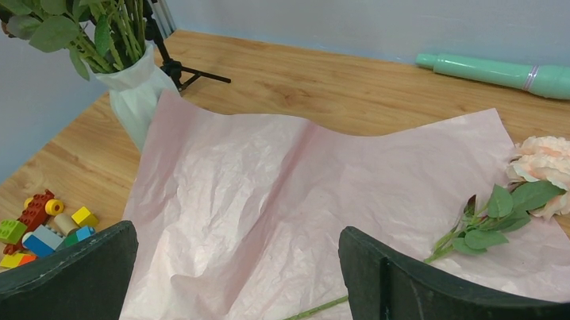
<question>Fingertips to the green rose stem seen at (303,315), what's the distance? Answer in a sentence.</question>
<answer>Right now, the green rose stem seen at (303,315) is 28 cm from the gripper tips.</answer>
<question>find the forward offset of the leaf seen at (58,31) from the fingertips along the approach axis
Answer in a sentence.</question>
<answer>The approach depth from the fingertips to the leaf seen at (58,31) is about 19 cm.</answer>
<question>Compute the lateral displacement of the leaf seen at (58,31) from the center of the fingertips. Answer in a sentence.</question>
<answer>Laterally, the leaf seen at (58,31) lies away from the gripper tips by 15 cm left.</answer>
